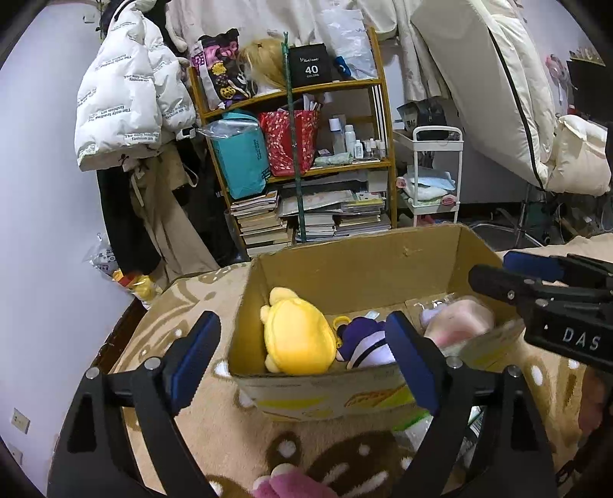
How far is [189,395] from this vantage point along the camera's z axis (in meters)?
0.07

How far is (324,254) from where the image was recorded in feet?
0.81

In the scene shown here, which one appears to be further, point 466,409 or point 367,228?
point 367,228

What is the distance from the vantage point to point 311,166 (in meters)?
0.89

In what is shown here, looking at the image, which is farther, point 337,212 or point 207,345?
point 337,212

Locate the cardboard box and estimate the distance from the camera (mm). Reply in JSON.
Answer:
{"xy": [356, 272], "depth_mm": 259}

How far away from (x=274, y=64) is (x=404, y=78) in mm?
589

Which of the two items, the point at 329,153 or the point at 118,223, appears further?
the point at 329,153

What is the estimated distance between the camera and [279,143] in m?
0.79

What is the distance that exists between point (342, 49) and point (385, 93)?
0.23 meters

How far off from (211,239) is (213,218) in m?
0.10

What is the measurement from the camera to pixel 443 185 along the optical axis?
736 millimetres

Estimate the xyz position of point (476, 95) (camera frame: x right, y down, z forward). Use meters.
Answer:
(0.591, -0.526, 0.510)

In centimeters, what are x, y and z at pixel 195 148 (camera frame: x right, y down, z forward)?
(-49.3, -46.3, 92.8)

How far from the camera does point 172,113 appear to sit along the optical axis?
609 millimetres

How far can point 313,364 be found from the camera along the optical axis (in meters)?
0.20

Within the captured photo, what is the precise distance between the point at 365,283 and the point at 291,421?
0.563 feet

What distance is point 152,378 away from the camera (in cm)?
5.9
